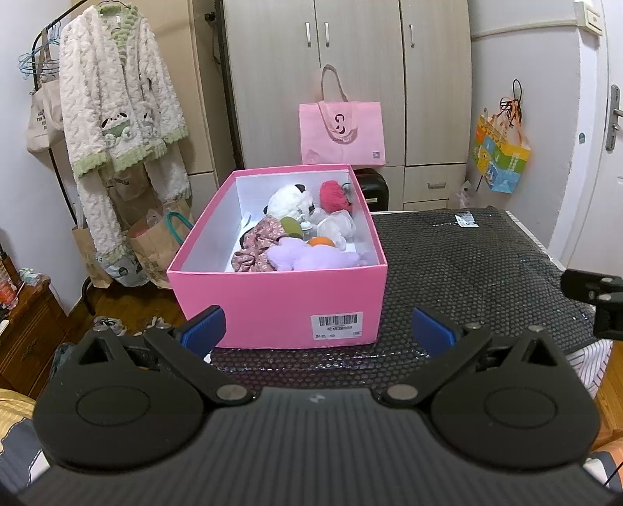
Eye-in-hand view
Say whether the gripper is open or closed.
The gripper is open.
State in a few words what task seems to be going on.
Sorting or packing soft toys
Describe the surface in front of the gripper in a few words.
A table with a dark, bumpy cover
From this vantage point, how far off is the floral cloth near (259, 241), in centimetres? Return JSON.
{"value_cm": 38.7}
